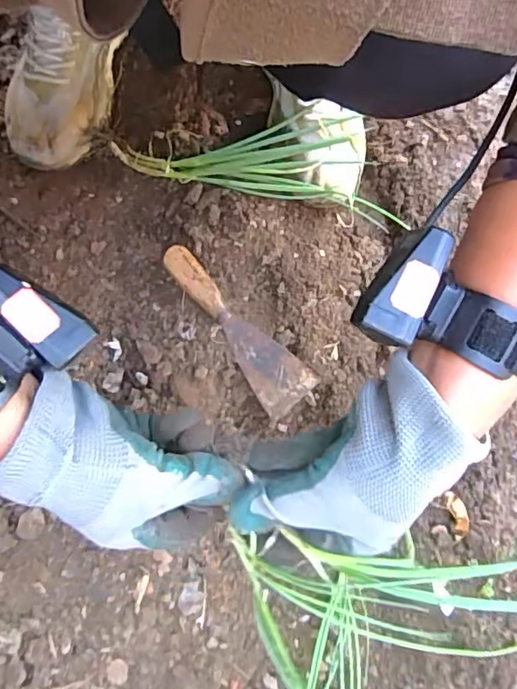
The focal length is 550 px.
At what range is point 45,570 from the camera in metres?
0.54

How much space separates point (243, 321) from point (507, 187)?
1.012 ft

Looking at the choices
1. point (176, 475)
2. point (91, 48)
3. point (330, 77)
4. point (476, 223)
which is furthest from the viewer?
point (91, 48)

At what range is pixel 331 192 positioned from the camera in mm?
545

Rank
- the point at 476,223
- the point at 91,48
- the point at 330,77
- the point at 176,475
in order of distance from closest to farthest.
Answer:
the point at 330,77 → the point at 476,223 → the point at 176,475 → the point at 91,48

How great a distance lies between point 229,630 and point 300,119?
48.9cm

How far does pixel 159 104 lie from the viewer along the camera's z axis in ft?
1.81

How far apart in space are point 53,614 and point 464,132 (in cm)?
63.0

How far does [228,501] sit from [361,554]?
8.8 cm

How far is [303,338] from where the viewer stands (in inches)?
21.45

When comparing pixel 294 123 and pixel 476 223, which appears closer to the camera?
pixel 476 223

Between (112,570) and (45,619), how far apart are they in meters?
0.07

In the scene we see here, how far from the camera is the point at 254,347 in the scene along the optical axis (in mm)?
544

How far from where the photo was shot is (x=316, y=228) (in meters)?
0.57

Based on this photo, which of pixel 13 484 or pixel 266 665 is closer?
pixel 13 484

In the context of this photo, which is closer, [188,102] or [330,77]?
[330,77]

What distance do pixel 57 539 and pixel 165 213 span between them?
12.68 inches

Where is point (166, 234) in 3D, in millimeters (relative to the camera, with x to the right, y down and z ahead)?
(-94, -117, 566)

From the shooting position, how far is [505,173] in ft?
0.95

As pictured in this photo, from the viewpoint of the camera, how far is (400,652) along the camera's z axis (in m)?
0.56

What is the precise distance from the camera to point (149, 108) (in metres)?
0.57

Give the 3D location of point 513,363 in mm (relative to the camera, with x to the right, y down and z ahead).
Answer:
(132, 8, 281)

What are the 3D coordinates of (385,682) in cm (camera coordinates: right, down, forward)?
(12.2, 31.1, 55.8)
